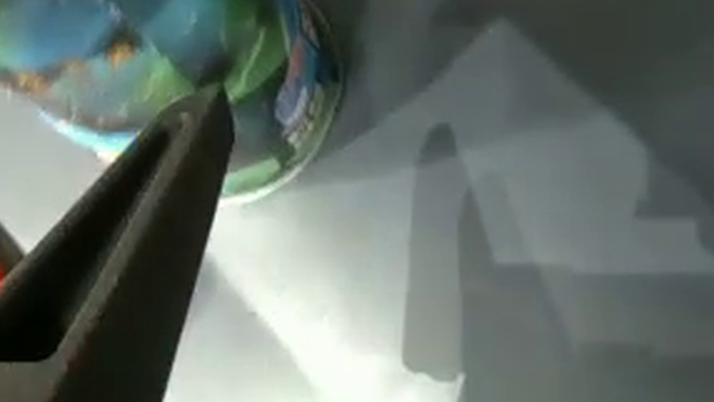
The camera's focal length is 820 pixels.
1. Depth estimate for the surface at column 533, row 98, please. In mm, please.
about 231 mm
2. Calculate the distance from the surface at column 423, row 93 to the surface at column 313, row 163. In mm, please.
about 37 mm
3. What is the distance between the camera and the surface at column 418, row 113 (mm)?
about 236 mm
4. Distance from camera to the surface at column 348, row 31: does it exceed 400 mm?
no
